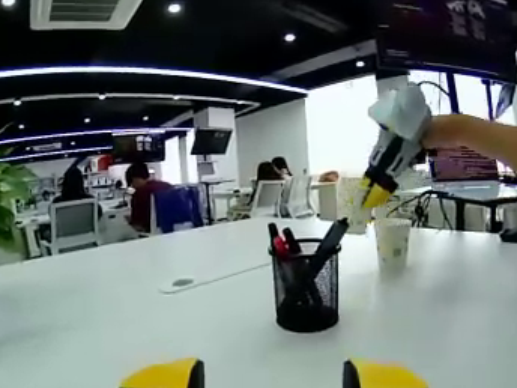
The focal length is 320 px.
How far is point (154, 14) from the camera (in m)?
2.693
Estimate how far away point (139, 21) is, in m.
2.778
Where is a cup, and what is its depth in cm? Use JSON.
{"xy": [393, 230], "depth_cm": 52.5}
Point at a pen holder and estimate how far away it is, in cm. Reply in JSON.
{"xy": [307, 303], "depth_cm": 35.7}
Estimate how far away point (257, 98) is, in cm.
547.0
